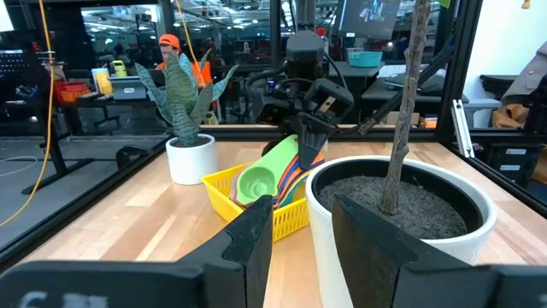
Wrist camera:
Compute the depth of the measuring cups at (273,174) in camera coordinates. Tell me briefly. Roughly 1.2 ft.
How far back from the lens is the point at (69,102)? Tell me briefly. About 6.8 ft from the camera.
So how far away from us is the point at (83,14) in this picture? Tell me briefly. 10.8 ft from the camera.
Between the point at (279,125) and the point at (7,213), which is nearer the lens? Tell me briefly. The point at (279,125) is the nearer one.
